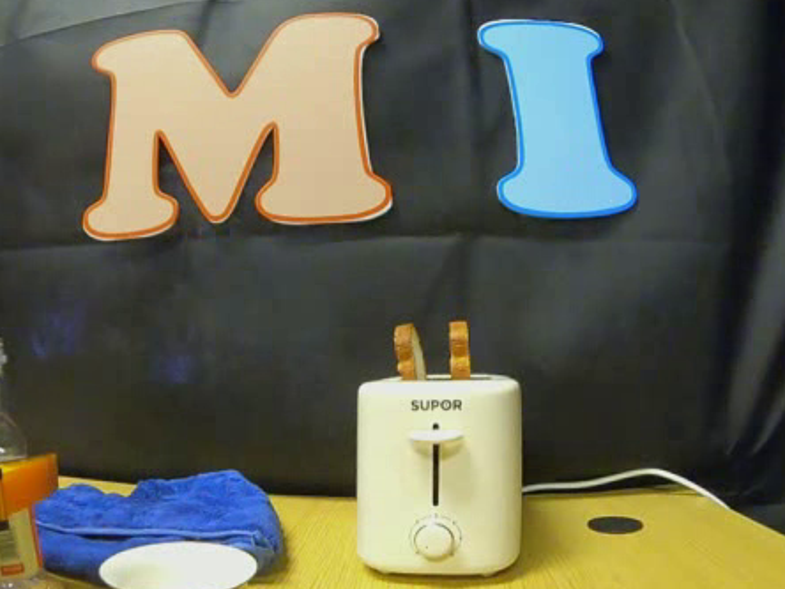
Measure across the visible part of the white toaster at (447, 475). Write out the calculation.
Actual size ~ 12.7 cm
Edges: (356, 475), (520, 475)
Size in the image = 520 - 356 = 164 px
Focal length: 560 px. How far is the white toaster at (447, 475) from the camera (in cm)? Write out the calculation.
Depth = focal length * actual size / size in the image = 560 * 12.7 / 164 = 43.4 cm
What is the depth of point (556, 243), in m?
0.610
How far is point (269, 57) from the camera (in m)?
0.624
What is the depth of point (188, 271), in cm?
65.6
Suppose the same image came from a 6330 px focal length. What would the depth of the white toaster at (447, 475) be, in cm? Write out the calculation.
Depth = focal length * actual size / size in the image = 6330 * 12.7 / 164 = 490.2 cm
